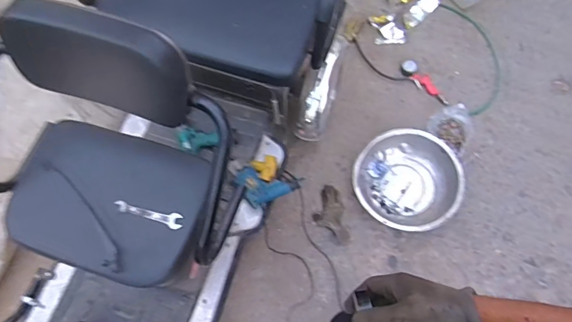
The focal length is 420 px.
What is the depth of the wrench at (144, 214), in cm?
93.7
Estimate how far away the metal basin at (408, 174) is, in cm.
150.1
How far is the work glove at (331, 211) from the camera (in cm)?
149.8
